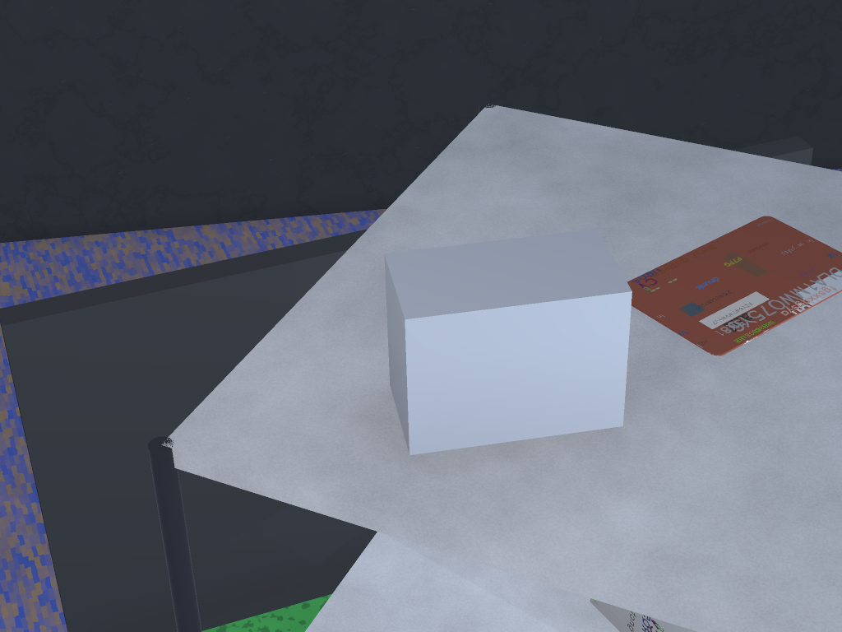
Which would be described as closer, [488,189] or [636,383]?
[636,383]

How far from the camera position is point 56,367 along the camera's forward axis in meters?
0.960

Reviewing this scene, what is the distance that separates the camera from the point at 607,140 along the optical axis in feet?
2.161

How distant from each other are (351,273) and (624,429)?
0.134 m

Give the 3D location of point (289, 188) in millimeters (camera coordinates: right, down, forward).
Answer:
(-282, -271, 3230)

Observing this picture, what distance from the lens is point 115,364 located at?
38.36 inches

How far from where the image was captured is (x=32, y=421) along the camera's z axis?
3.197ft

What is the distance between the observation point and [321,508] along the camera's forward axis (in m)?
0.474

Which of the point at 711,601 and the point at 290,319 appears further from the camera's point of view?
the point at 290,319

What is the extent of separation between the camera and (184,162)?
3161mm

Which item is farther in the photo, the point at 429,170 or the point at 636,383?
the point at 429,170

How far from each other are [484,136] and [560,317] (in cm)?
21.4

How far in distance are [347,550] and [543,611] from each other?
0.508 m

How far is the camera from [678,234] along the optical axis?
0.593 m

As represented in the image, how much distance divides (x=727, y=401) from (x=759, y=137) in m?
2.913

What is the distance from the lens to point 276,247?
3169 mm

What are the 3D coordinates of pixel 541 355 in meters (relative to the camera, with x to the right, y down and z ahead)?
(0.038, 0.012, 0.472)
